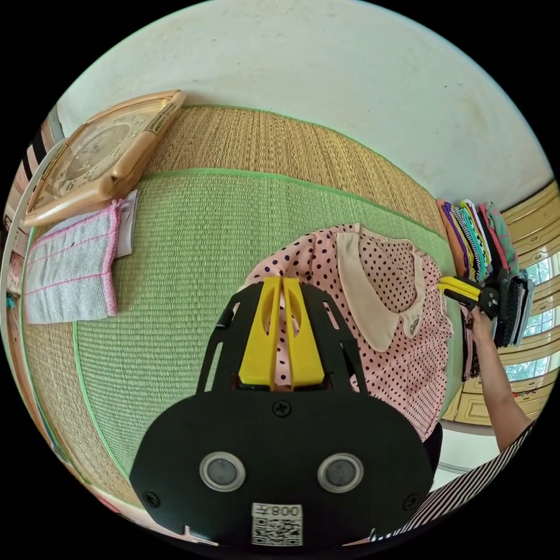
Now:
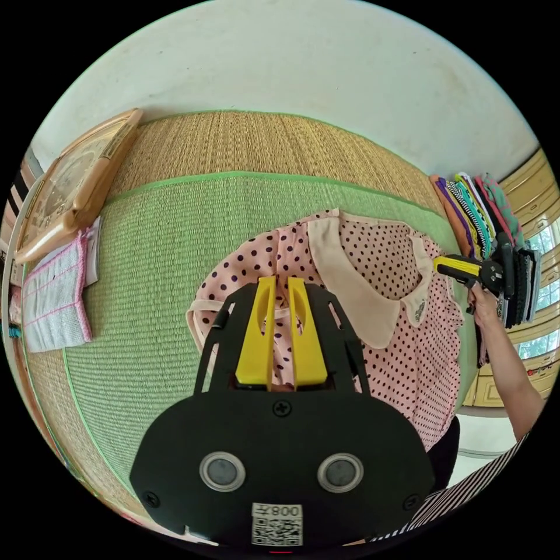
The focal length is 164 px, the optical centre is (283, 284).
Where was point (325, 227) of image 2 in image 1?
[349, 240]
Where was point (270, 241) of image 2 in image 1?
[310, 243]
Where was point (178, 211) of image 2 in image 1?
[225, 201]
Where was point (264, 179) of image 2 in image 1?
[302, 186]
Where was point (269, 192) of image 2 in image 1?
[306, 199]
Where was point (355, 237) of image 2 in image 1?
[370, 250]
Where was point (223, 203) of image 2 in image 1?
[268, 201]
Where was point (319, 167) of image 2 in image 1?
[346, 182]
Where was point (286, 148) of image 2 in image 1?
[319, 160]
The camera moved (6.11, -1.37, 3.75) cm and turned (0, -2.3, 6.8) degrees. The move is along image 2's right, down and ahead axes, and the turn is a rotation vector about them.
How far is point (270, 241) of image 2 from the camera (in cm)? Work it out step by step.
Match in image 1: (310, 243)
Lens distortion: small
Without the rotation = (310, 243) rotated by (0, 2.3, -6.8) degrees = (312, 239)
Shift in x = 312 - 270 = 42 px
Pixels from centre = 312 - 283 = 29 px
Depth = (focal length × move right - pixels from centre × move ahead) / shift = (164 × 6.11 - 29 × 3.75) / 42 = (1002.04 - 108.75) / 42 = 893.29 / 42 = 21.3 cm
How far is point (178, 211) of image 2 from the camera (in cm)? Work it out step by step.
Match in image 1: (225, 201)
Lens distortion: too large to triangulate
Depth ≈ 21.1 cm
